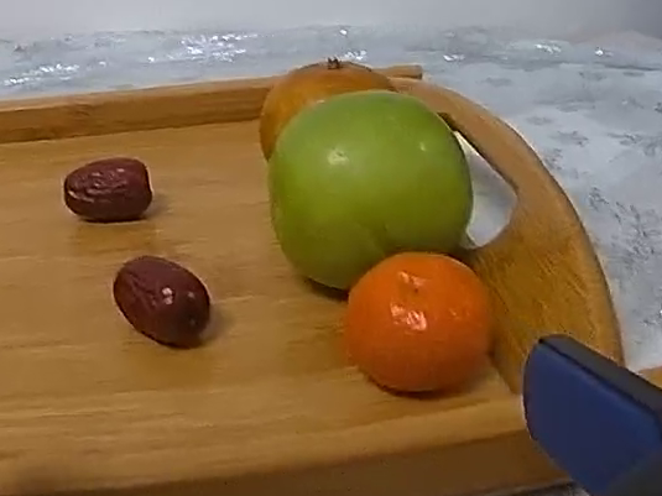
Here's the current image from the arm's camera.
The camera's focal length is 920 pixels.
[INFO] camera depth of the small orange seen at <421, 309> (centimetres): 21.4
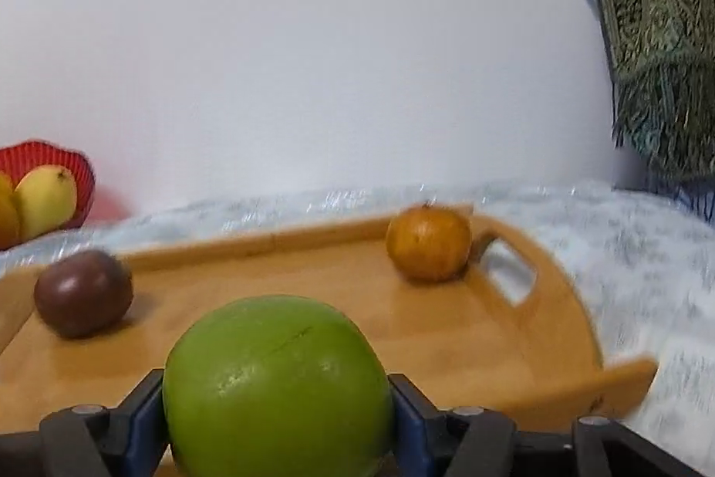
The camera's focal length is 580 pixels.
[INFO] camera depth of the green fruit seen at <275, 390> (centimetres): 10.7
